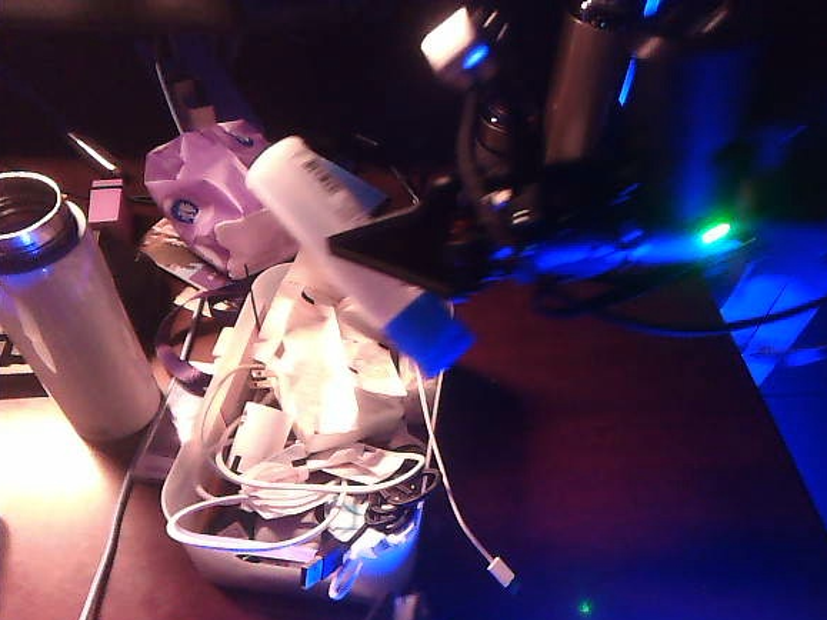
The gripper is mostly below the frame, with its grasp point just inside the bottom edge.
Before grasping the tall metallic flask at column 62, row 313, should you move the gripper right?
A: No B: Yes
A: No
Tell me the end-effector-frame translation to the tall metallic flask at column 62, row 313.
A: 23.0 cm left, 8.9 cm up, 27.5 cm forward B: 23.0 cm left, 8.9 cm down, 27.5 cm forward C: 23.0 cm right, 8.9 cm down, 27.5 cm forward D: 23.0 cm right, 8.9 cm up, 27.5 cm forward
B: 23.0 cm left, 8.9 cm down, 27.5 cm forward
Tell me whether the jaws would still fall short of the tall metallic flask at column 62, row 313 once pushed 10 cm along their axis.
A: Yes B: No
A: Yes
